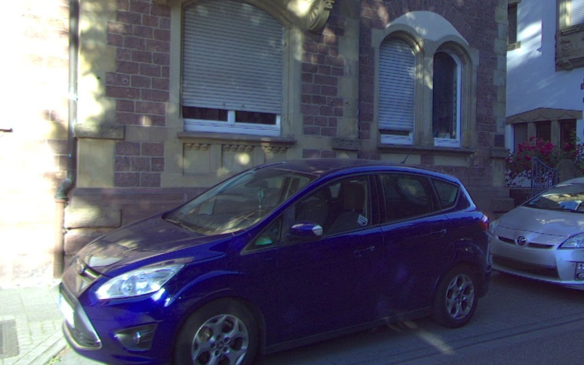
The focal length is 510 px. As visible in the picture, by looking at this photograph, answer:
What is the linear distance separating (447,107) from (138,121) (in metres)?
7.04

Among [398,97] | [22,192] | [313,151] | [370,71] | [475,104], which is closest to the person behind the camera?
[22,192]

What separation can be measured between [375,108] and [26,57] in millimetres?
5589

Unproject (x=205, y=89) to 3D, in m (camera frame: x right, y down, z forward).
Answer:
(-1.27, -1.32, 7.49)

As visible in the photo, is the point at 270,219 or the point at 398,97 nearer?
the point at 270,219

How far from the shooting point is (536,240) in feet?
21.1

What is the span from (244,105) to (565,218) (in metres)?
4.70

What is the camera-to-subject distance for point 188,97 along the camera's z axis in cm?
736

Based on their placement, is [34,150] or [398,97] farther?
[398,97]

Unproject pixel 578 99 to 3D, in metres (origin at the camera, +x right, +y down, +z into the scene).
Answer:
(8.29, -2.30, 14.67)

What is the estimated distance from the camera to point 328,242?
13.8 ft

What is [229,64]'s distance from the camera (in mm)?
7642

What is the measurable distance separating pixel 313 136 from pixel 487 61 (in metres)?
4.86

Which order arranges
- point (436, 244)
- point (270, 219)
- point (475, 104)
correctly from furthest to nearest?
point (475, 104)
point (436, 244)
point (270, 219)

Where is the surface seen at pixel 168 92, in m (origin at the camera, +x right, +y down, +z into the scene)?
(-1.69, -1.19, 6.99)

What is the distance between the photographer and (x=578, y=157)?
12.7 metres

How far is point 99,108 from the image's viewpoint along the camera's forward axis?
656 cm

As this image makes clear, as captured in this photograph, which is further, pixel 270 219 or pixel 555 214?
pixel 555 214

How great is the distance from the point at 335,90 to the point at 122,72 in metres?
3.41

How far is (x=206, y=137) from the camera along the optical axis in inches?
286

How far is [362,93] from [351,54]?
0.79 m

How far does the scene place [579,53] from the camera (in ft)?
47.1

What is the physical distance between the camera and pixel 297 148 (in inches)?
318
